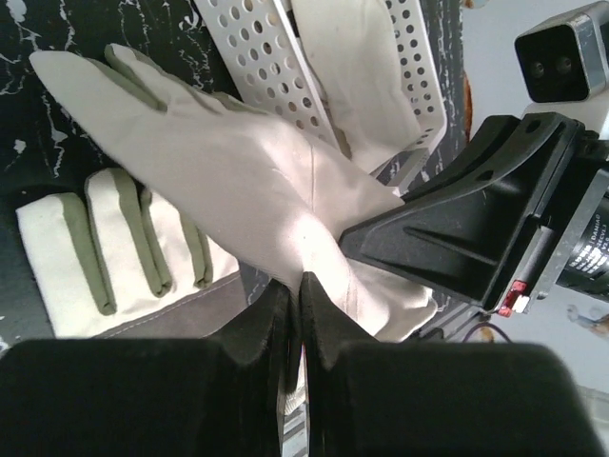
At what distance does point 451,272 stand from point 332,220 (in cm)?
6.9

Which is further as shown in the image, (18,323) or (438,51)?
(438,51)

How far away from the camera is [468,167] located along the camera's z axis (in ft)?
0.659

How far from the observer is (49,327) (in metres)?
0.221

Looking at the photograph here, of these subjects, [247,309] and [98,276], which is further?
[98,276]

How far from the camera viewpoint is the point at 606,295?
213mm

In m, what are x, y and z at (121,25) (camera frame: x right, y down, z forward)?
(-0.117, -0.138, 0.246)

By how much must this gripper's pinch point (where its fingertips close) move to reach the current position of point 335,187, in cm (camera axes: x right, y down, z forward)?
(2.1, -4.2, 4.7)

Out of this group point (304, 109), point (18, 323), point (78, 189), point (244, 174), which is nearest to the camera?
point (244, 174)

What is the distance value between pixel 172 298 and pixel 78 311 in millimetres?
60

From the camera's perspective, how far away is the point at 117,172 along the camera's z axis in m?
0.235

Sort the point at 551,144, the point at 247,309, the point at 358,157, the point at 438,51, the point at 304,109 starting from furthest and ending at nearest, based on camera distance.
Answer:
the point at 438,51 > the point at 358,157 > the point at 304,109 > the point at 551,144 > the point at 247,309

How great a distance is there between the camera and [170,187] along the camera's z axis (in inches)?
5.70

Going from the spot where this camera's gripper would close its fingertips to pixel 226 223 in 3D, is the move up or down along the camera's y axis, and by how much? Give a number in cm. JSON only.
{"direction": "up", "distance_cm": 2.2}

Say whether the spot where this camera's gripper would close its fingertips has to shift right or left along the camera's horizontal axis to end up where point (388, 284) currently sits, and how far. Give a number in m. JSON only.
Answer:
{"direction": "right", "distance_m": 0.048}

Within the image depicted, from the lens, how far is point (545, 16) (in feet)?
2.136

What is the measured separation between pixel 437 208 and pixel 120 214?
18.9 cm

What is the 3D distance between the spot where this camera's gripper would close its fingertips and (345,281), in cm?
2.6

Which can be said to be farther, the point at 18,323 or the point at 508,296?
the point at 18,323

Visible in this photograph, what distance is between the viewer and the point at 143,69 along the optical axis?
225mm

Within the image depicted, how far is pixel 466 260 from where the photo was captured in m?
0.194

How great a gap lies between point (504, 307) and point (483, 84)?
0.693 m

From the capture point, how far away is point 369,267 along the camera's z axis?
19.6 cm

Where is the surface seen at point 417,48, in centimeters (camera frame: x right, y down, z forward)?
(12.8, -19.6, 39.5)

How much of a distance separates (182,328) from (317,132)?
0.177 meters

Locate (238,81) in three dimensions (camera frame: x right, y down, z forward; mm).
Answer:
(-48, -123, 303)
